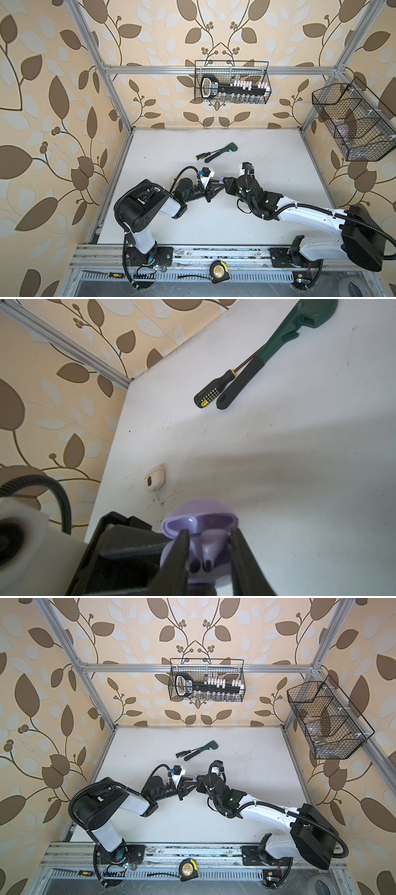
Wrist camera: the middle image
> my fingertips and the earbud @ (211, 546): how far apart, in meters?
0.005
